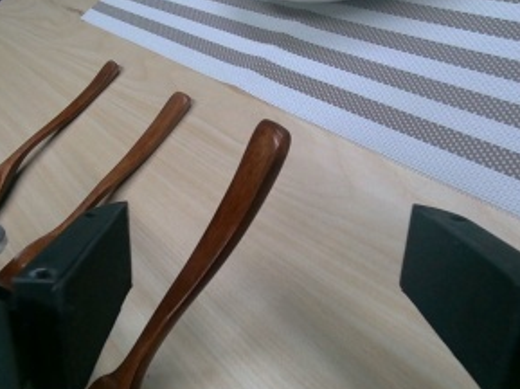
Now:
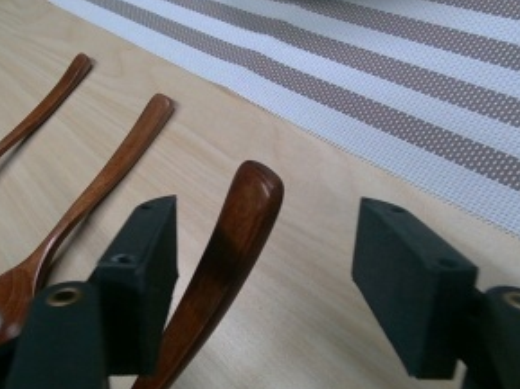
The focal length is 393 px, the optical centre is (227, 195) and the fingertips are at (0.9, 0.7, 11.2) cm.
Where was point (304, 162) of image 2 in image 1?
[301, 145]
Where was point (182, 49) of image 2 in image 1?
[198, 57]
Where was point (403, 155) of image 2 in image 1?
[396, 143]
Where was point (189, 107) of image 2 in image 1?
[204, 103]
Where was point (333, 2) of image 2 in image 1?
[331, 19]
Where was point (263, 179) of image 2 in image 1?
[275, 131]
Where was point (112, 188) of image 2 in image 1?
[135, 169]
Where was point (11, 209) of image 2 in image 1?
[43, 190]
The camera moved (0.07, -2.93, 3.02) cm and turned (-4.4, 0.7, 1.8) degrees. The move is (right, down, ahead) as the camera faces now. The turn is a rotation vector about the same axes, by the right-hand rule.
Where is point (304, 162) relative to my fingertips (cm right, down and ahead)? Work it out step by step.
Match in image 1: (301, 145)
Lens distortion: small
Without the rotation = (301, 145) rotated by (4.4, -0.7, -1.8) degrees = (295, 112)
Shift in y = 112 − 162 = -50 px
Pixels from centre = 112 − 195 = -83 px
Depth = (focal length × move down − pixels from centre × move ahead) ÷ shift = (393 × (-2.93) − (-83) × 3.02) ÷ (-50) = (-1151.49 − (-250.66)) ÷ (-50) = -900.83 ÷ (-50) = 18.0 cm
Right of the camera = (x − centre x) × depth ÷ focal length = (304 − 227) × 18.0 ÷ 393 = 3.5 cm
Down from the camera = (y − centre y) × depth ÷ focal length = (162 − 195) × 18.0 ÷ 393 = -1.5 cm
Offset = (right, down, depth) − fingertips = (3.5, -1.5, 18.0) − (0.9, 0.7, 11.2) = (2.6, -2.2, 6.8) cm
Would the fingertips close on that exact spot? no
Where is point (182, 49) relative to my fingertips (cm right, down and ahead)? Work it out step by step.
Match in image 1: (198, 57)
Lens distortion: small
Without the rotation = (198, 57) rotated by (4.4, -0.7, -1.8) degrees = (187, 23)
Shift in y = 23 − 49 = -26 px
Pixels from centre = 23 − 195 = -172 px
Depth = (focal length × move down − pixels from centre × move ahead) ÷ shift = (393 × (-2.93) − (-172) × 3.02) ÷ (-26) = (-1151.49 − (-519.44)) ÷ (-26) = -632.05 ÷ (-26) = 24.3 cm
Right of the camera = (x − centre x) × depth ÷ focal length = (182 − 227) × 24.3 ÷ 393 = -2.8 cm
Down from the camera = (y − centre y) × depth ÷ focal length = (49 − 195) × 24.3 ÷ 393 = -9.0 cm
Offset = (right, down, depth) − fingertips = (-2.8, -9.0, 24.3) − (0.9, 0.7, 11.2) = (-3.7, -9.7, 13.1) cm
Would the fingertips close on that exact spot? no
